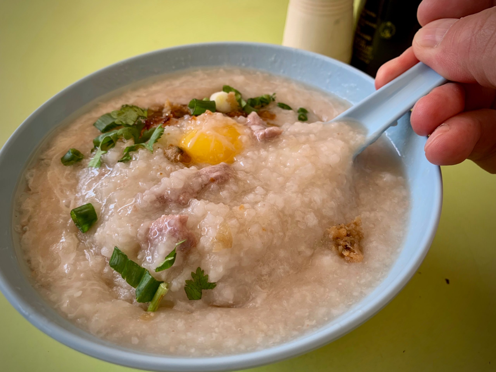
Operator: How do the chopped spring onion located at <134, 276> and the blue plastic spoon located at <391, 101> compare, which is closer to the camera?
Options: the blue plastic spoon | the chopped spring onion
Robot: the chopped spring onion
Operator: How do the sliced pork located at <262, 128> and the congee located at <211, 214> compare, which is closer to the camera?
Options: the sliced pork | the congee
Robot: the congee
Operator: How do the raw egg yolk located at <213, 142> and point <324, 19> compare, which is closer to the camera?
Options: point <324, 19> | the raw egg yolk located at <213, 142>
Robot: the raw egg yolk located at <213, 142>
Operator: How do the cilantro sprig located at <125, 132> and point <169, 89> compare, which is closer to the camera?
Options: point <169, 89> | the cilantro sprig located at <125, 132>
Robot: the cilantro sprig located at <125, 132>
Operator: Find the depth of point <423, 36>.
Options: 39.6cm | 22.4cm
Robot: 22.4cm
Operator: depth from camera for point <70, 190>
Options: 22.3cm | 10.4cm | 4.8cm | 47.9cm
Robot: 22.3cm
